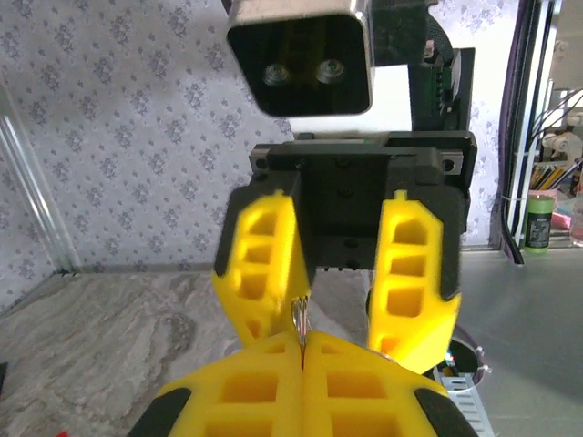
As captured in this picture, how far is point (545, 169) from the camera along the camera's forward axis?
2.232 feet

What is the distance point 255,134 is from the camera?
2.362 ft

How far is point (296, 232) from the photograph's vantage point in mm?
141

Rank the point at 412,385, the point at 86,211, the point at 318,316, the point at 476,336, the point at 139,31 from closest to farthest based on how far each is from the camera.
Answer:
1. the point at 412,385
2. the point at 476,336
3. the point at 318,316
4. the point at 139,31
5. the point at 86,211

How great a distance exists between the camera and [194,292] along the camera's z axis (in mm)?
709

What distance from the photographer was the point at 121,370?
543mm

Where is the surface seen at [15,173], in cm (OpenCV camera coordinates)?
(-61.6, -10.1, 77.8)

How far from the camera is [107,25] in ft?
2.178

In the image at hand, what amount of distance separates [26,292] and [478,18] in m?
1.061

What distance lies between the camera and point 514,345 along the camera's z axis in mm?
508

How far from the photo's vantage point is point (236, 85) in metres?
0.684

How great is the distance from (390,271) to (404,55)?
2.75 inches

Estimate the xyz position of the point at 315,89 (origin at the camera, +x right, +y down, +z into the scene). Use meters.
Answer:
(0.007, -0.044, 0.121)

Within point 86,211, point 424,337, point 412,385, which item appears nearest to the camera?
point 412,385

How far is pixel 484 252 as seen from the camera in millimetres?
731

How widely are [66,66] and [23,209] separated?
0.341 meters

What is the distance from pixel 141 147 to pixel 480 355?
0.729m

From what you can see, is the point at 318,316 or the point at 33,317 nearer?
the point at 318,316

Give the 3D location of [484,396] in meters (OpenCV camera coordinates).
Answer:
(0.235, 0.221, 0.441)

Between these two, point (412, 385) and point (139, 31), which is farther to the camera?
point (139, 31)

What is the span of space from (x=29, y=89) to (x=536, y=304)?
40.93 inches

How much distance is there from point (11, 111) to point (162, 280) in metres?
0.481

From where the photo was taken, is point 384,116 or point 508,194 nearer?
point 384,116
